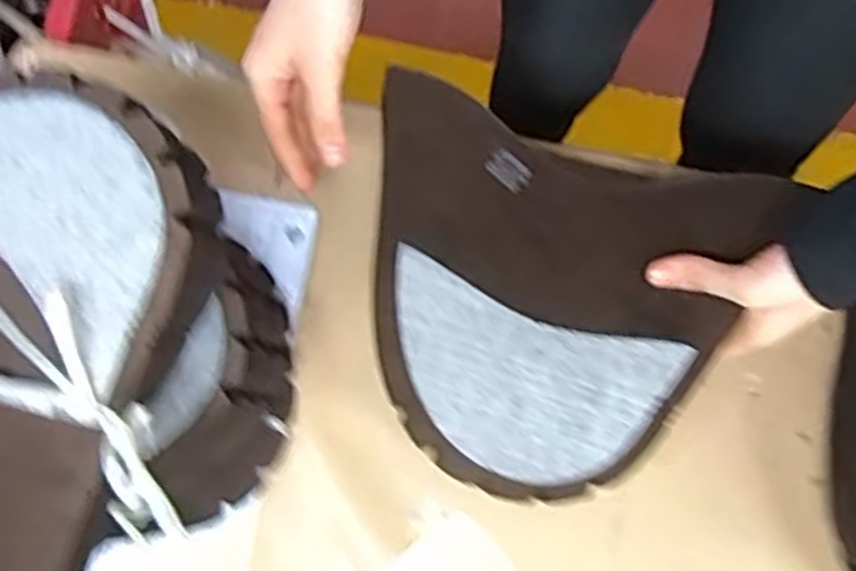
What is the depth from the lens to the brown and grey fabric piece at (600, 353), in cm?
46.7
